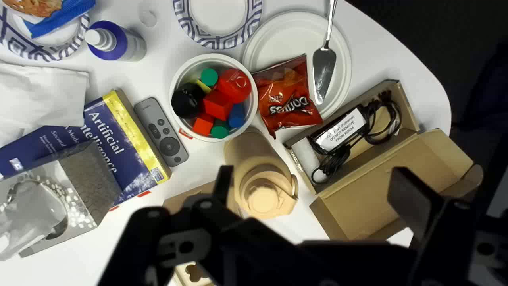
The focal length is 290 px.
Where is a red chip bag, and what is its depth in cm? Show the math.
Pixel: (286, 106)
Edge pixels: (276, 65), (296, 126)
Apparent size = sqrt((296 - 276)^2 + (126 - 65)^2) = 64 px
Actual size ≈ 12.0 cm
Depth = focal length * actual size / apparent size = 290 * 12.0 / 64 = 54.4 cm
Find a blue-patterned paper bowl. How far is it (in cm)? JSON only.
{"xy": [14, 41], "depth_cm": 48.2}
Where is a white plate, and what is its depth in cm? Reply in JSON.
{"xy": [288, 37], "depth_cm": 54.7}
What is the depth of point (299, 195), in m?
0.65
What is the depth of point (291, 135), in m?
0.60
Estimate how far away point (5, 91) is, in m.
0.50
